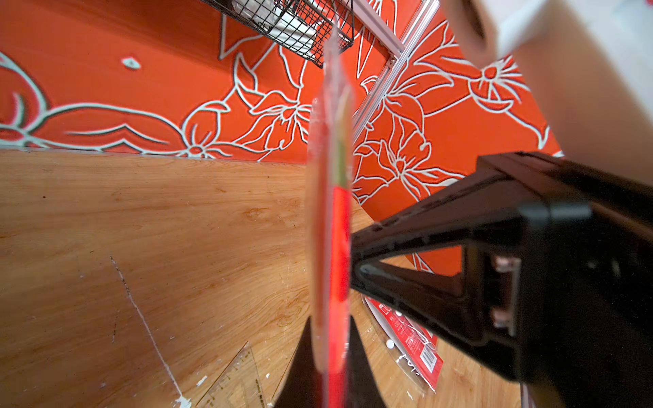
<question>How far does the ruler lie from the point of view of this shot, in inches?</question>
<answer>about 9.3 in</answer>
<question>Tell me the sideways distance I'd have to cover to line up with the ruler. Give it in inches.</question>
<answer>3.9 in left</answer>
